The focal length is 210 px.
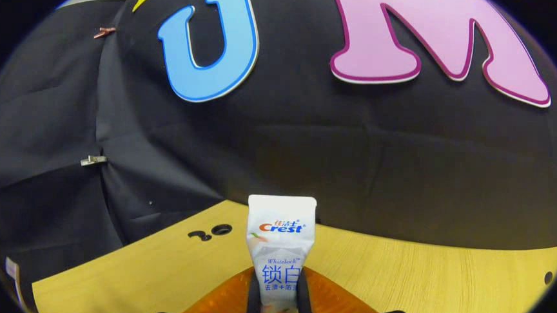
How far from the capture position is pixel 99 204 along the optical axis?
0.612 m

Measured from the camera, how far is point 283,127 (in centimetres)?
36.7

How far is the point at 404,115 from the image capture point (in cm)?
25.1

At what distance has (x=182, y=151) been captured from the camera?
1.826 feet

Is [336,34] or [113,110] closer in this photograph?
[336,34]

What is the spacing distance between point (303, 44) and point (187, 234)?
0.510 m

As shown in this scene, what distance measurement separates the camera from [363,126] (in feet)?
0.961

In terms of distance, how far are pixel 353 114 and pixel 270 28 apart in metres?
0.216

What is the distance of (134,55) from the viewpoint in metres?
0.504

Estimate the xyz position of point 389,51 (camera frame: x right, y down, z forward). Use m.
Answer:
(0.149, -0.165, 0.217)

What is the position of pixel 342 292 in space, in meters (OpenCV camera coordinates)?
(0.038, 0.086, 0.090)

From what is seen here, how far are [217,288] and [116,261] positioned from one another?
0.439 m

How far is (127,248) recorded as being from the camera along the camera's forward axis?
1.180 ft

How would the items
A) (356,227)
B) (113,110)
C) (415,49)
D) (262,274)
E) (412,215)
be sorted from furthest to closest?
1. (113,110)
2. (356,227)
3. (412,215)
4. (415,49)
5. (262,274)

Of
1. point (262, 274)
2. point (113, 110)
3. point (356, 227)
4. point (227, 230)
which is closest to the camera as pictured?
point (262, 274)

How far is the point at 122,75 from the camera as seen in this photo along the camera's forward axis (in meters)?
0.564

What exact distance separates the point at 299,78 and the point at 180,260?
443 millimetres

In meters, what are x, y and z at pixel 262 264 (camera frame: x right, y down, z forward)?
(-0.009, 0.072, 0.107)

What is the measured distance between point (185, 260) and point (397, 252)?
420mm

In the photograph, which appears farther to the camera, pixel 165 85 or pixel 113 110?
pixel 113 110

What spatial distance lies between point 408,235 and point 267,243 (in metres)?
0.359

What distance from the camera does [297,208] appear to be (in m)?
0.117

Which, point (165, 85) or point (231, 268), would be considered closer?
point (231, 268)
